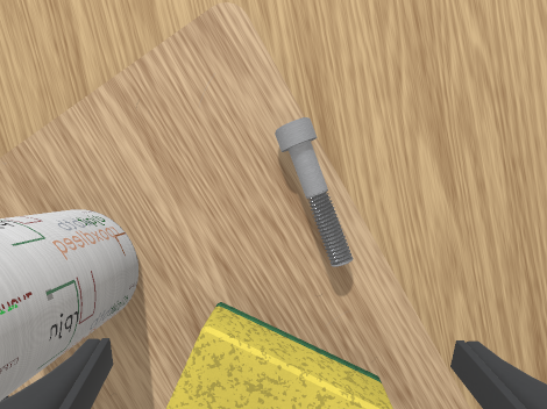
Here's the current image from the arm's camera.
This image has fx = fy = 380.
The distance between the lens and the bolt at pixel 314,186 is 19 cm.
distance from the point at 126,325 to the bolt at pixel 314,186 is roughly 14 cm
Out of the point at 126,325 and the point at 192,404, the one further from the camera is the point at 126,325.
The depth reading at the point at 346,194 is 20 cm.
